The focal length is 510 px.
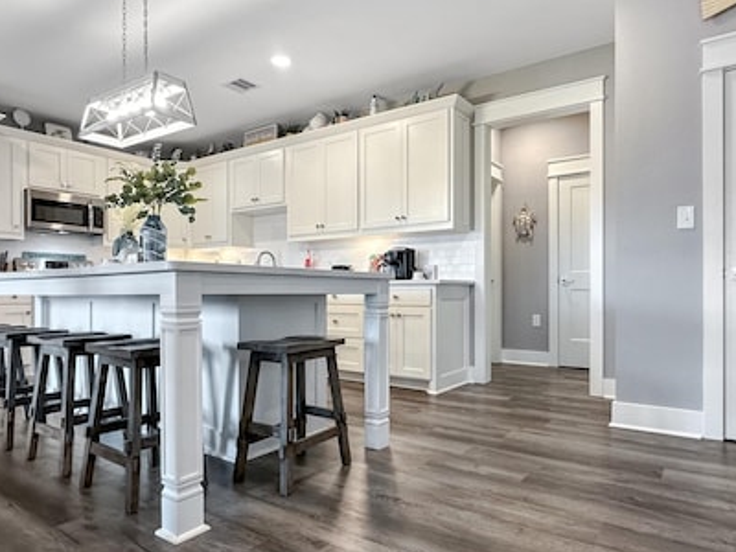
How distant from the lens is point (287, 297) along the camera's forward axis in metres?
2.56

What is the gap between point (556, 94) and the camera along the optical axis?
400cm

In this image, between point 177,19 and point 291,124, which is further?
point 291,124

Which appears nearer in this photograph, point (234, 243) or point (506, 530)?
point (506, 530)

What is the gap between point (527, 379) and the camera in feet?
14.5

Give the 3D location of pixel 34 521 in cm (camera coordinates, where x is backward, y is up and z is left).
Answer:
(-179, -85, 114)

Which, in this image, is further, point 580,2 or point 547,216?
point 547,216

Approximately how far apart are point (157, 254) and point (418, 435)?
5.31 feet

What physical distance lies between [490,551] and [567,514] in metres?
0.40

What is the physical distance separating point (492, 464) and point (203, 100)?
4.30 metres

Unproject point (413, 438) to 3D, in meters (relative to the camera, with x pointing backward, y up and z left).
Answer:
(-2.66, -0.88, -0.25)

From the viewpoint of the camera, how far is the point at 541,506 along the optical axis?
1.78 metres

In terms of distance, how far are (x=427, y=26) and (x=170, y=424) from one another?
123 inches

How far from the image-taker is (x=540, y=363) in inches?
208

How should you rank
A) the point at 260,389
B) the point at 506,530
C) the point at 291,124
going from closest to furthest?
the point at 506,530 < the point at 260,389 < the point at 291,124

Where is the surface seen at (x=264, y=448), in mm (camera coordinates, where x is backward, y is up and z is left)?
(-2450, -834, 491)

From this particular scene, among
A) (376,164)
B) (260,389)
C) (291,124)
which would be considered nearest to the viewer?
(260,389)

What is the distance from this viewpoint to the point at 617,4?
2.95m

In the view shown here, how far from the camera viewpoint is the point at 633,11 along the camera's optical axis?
2.88m

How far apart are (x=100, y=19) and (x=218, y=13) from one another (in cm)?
81

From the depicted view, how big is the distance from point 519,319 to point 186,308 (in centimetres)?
449

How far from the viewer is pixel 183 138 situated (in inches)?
250

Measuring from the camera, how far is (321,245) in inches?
217
